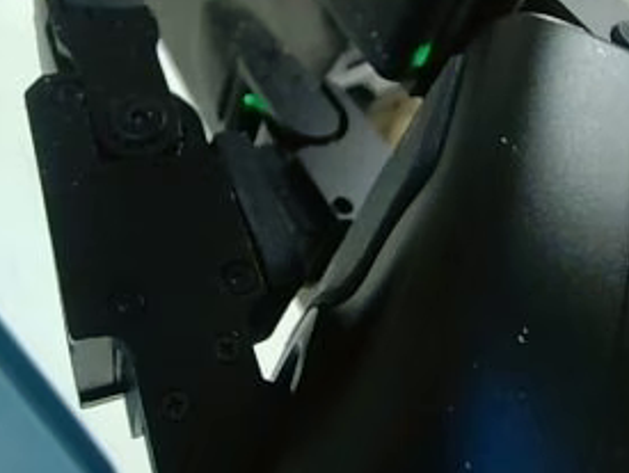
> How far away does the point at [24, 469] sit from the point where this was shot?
30.4 centimeters
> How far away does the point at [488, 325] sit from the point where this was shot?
6.3 centimeters
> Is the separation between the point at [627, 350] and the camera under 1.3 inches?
No
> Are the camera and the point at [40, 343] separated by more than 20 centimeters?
Yes
